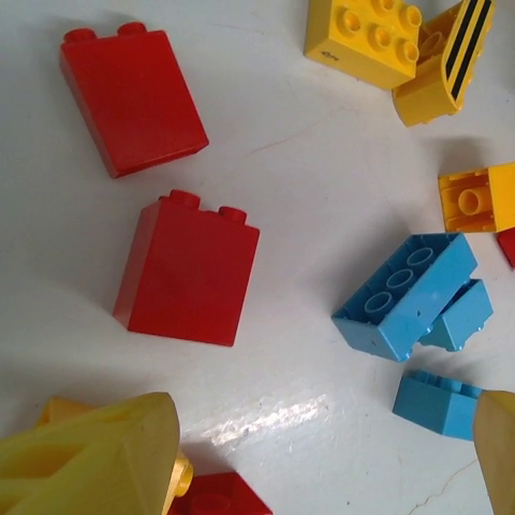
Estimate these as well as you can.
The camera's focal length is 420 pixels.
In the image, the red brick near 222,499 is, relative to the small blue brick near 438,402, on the left.
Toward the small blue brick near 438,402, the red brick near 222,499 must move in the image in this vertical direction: up.
